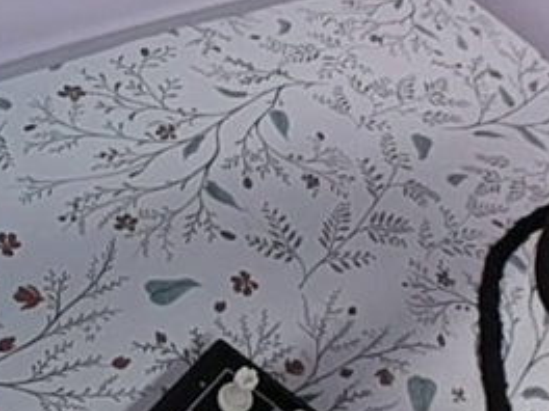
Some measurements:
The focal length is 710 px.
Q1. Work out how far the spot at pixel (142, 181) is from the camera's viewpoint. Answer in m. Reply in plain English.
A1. The z-distance from the camera to the spot at pixel (142, 181) is 0.452 m.

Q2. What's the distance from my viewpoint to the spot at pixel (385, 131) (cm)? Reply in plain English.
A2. From where the picture was taken, the spot at pixel (385, 131) is about 56.0 cm away.

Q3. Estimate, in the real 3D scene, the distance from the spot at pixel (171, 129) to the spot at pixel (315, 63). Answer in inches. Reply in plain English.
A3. The segment joining the spot at pixel (171, 129) and the spot at pixel (315, 63) has a length of 6.4 in.

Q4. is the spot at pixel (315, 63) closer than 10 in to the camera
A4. no

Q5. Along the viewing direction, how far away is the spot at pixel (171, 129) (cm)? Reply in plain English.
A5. From where the picture was taken, the spot at pixel (171, 129) is about 49.4 cm away.

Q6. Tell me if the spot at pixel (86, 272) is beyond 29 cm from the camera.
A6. yes

